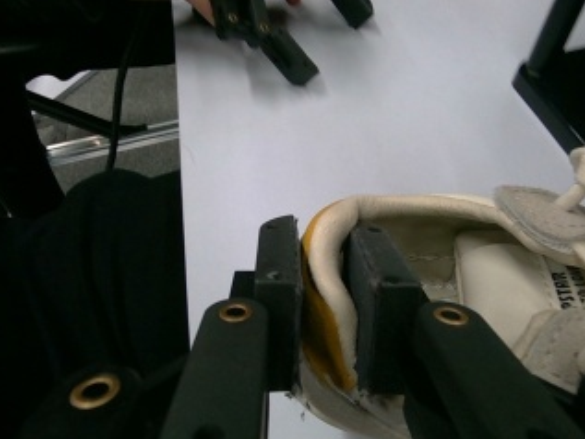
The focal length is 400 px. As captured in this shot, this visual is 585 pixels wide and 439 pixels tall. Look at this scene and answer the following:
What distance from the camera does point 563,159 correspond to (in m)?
0.23

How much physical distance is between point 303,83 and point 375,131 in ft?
0.23

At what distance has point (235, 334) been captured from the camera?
0.06 meters

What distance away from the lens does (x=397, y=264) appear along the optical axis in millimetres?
79

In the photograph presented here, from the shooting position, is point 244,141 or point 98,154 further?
point 98,154

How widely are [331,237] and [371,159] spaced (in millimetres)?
171

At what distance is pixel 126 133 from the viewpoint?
127.8cm

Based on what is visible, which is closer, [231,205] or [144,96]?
[231,205]

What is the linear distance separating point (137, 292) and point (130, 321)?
0.87 inches

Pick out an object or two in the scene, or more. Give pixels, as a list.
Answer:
- white sneaker (482, 275)

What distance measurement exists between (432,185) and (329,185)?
0.06m

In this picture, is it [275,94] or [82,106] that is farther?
[82,106]

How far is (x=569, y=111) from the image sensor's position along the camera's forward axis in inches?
9.47

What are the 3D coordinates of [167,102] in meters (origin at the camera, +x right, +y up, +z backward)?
(-0.429, 0.400, -1.351)

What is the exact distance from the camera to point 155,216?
0.33 metres

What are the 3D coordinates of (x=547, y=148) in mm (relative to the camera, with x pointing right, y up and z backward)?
(150, 42, -241)

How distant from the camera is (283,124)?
0.28 meters

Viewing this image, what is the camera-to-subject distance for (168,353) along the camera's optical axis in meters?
0.28
